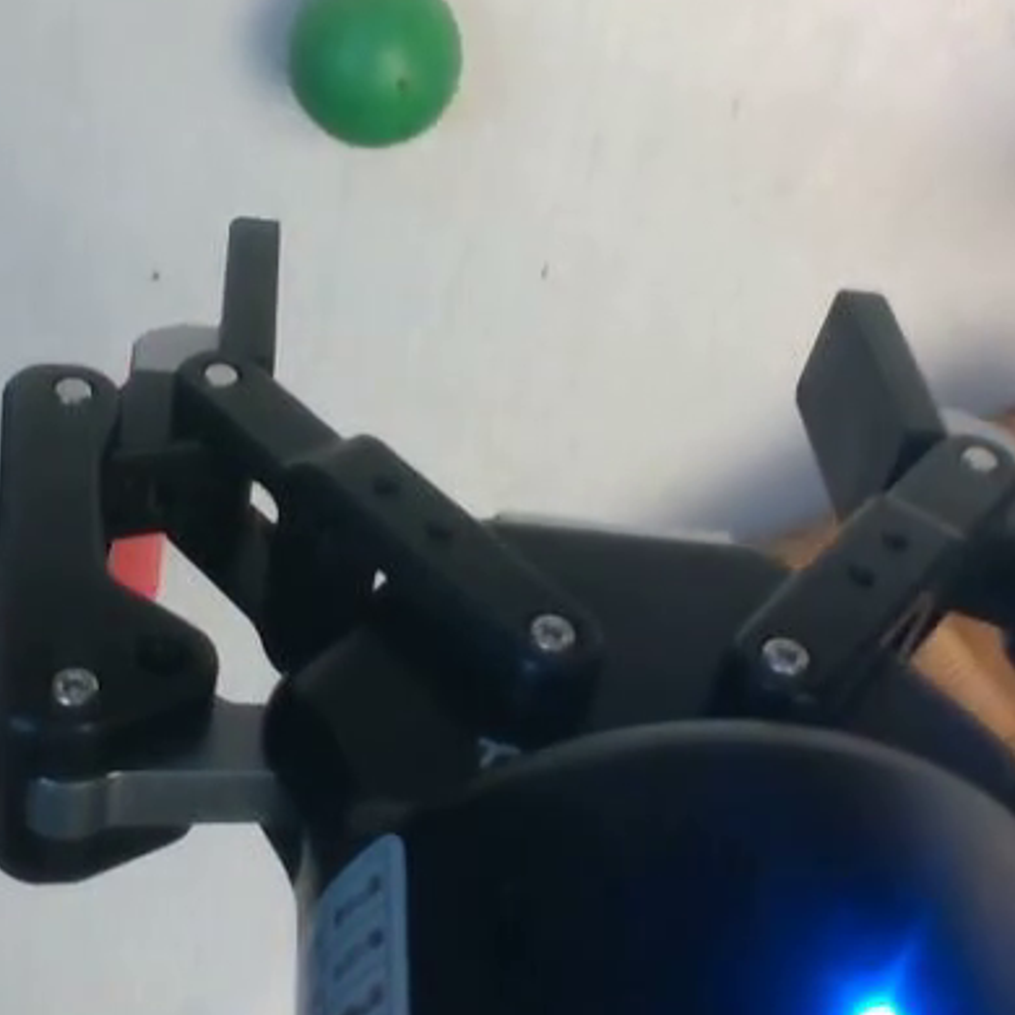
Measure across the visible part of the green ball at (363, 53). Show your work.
Real size: about 4.1 cm
Endpoints: (290, 53), (459, 53)
Size in pixels = 459 - 290 = 169 px
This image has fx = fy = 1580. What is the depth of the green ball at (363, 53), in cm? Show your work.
Distance = focal length * real size / size in pixels = 1580 * 4.1 / 169 = 38.3 cm
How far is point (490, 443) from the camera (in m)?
0.51
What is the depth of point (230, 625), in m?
0.56
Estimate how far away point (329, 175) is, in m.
0.45
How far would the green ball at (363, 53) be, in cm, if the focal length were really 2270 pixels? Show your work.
Distance = focal length * real size / size in pixels = 2270 * 4.1 / 169 = 55.1 cm
